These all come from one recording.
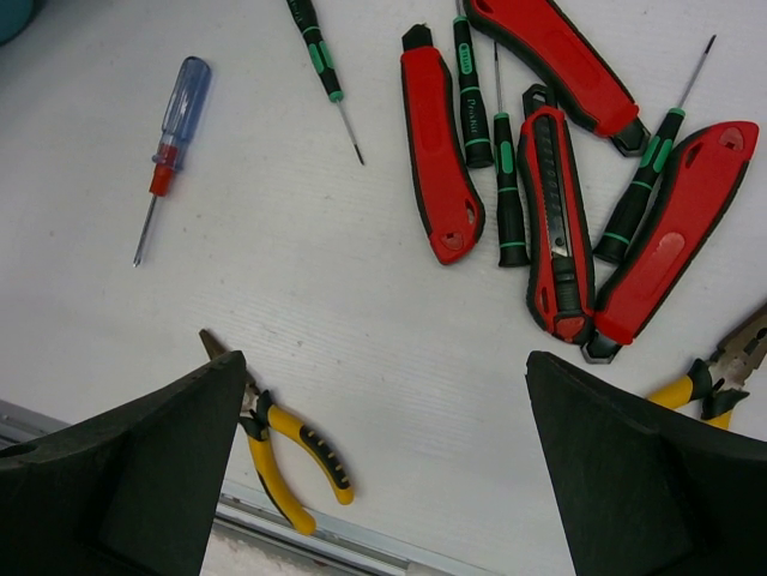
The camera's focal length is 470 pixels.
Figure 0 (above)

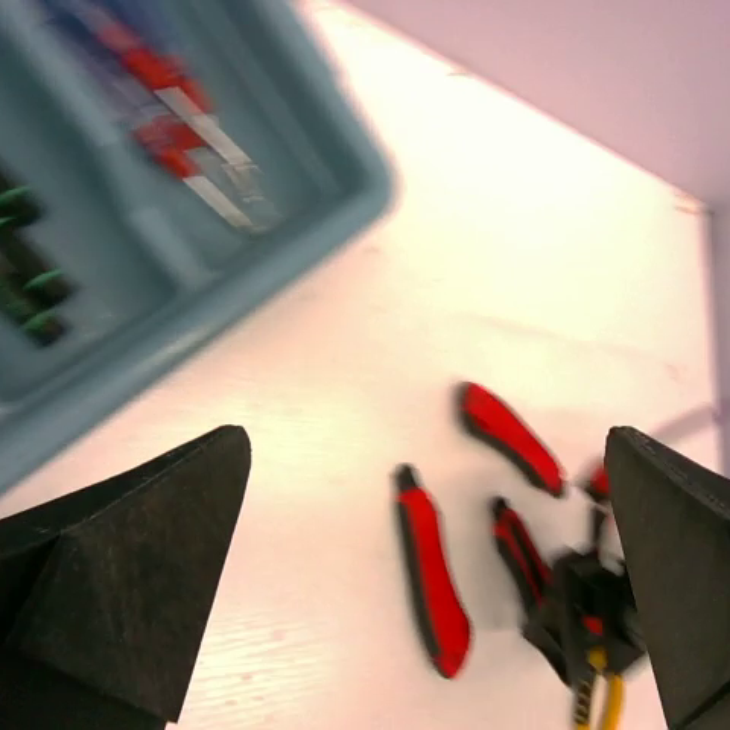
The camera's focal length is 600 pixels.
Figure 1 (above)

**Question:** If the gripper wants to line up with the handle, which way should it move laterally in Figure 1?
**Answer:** right

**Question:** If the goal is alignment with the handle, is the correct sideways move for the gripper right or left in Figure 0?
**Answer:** right

